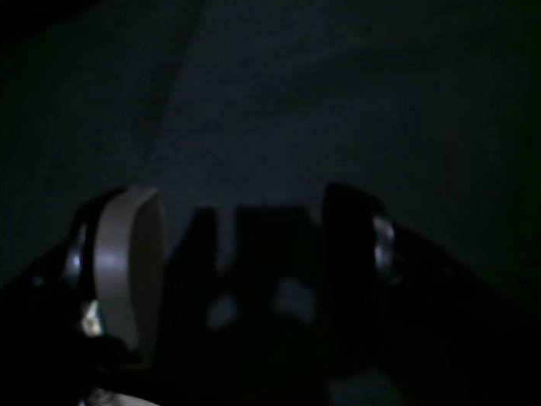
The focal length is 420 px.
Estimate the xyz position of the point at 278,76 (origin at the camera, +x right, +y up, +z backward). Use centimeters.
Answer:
(0.4, 8.1, -27.6)

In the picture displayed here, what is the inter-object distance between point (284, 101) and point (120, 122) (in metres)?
0.104

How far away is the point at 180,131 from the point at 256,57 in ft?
0.229

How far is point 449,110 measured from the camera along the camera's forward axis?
0.938 ft

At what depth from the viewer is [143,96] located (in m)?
0.262

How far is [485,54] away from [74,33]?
27.0 centimetres

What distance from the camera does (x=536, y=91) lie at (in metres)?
0.296

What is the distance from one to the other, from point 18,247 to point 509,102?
32.3 cm

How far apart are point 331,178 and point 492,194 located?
0.339ft

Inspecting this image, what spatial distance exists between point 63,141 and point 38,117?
2.2cm

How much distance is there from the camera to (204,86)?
0.268 m

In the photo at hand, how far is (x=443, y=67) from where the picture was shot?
0.292m

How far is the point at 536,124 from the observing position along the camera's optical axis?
0.956 feet

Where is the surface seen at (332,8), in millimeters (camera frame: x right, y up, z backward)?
(40, 129, -290)

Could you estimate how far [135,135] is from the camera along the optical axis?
0.842 ft

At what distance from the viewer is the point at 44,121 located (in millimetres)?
251

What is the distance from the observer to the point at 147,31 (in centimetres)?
27.0

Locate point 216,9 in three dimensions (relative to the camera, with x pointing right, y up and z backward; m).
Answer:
(-0.036, 0.126, -0.279)
